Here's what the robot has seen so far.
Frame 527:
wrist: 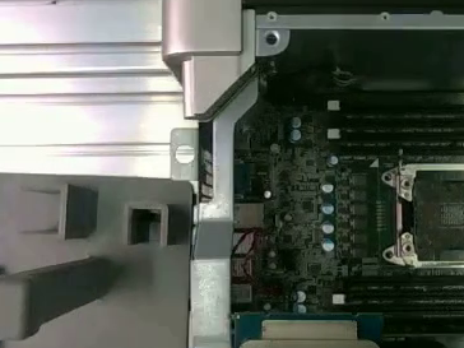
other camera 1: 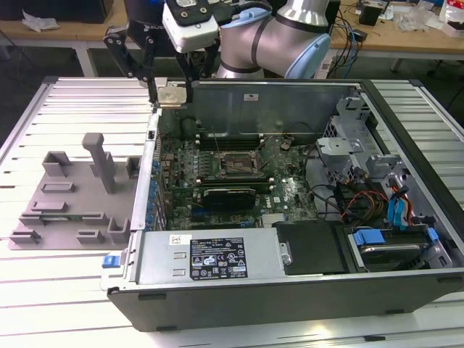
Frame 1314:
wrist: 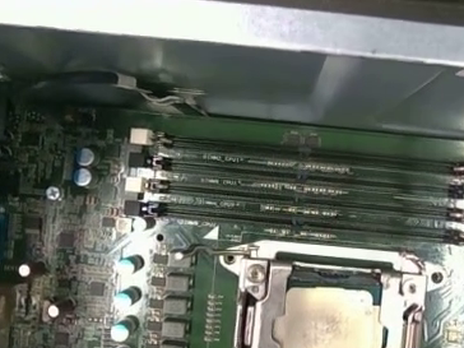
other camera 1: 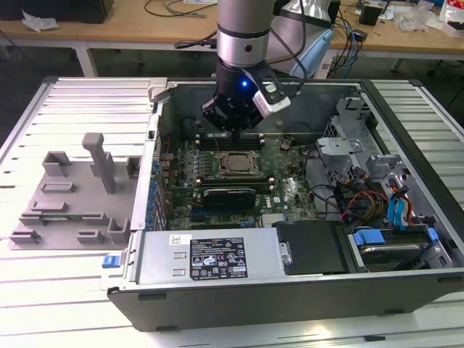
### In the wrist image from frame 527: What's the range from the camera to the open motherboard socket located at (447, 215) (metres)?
0.352 m

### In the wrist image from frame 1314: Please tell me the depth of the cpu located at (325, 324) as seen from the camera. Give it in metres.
0.218 m

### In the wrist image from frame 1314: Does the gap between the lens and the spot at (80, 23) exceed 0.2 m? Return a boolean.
false

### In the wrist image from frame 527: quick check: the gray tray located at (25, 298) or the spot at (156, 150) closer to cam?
the gray tray located at (25, 298)

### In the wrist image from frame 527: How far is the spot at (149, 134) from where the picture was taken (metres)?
0.397 m

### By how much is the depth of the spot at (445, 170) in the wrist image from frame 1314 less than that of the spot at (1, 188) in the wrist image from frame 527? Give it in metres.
0.177 m

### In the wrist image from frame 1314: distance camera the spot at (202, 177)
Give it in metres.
0.232 m

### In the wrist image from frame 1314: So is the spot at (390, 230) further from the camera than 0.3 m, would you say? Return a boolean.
false

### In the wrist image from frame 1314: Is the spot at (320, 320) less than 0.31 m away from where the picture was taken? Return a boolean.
true

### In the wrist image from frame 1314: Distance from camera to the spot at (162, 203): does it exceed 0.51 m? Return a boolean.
false

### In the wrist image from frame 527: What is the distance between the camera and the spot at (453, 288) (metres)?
0.348 m

